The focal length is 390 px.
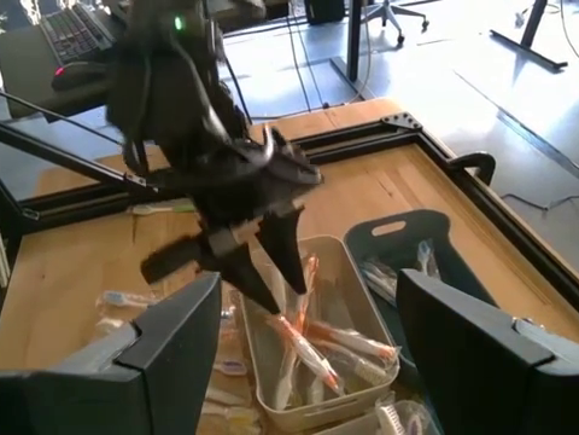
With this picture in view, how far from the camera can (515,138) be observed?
2.162 meters

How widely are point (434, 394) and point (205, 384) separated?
5.2cm

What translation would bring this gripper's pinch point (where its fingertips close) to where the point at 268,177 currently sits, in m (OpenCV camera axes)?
(-0.023, -0.047, 0.173)

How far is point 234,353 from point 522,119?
2429 mm

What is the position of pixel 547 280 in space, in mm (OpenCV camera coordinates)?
(337, 83, 516)

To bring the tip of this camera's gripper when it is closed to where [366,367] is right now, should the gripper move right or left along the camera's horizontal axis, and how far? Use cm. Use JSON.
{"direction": "right", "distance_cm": 6.5}

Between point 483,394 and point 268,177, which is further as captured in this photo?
point 268,177

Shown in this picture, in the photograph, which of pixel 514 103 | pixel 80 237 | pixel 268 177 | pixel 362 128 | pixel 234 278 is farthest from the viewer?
pixel 514 103

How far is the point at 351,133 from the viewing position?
2.549 feet

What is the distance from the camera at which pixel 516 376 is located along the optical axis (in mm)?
62

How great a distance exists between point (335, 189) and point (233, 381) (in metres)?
0.359

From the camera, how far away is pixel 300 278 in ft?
1.165

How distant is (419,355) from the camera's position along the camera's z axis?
94 millimetres

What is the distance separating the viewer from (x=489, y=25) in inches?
126.27

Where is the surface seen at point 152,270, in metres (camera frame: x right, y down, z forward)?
(-0.098, 0.038, 0.277)

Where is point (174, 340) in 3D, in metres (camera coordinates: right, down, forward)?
(-0.020, 0.022, 0.068)

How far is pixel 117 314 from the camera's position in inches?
20.22

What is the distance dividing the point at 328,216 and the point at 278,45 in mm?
2972

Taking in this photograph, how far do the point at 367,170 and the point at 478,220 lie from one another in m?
0.200

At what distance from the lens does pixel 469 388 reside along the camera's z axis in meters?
0.075

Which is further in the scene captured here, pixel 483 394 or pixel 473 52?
pixel 473 52

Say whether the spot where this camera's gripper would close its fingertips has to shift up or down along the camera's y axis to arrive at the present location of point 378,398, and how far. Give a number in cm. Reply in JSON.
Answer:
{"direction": "down", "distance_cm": 14.2}

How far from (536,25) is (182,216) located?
10.632 feet

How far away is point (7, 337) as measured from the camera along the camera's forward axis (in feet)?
1.634

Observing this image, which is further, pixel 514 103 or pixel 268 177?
pixel 514 103

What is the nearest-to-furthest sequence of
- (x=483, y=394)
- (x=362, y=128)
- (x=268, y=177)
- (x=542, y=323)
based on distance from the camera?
(x=483, y=394) < (x=268, y=177) < (x=542, y=323) < (x=362, y=128)

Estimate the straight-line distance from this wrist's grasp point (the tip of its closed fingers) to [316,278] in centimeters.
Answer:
39.3
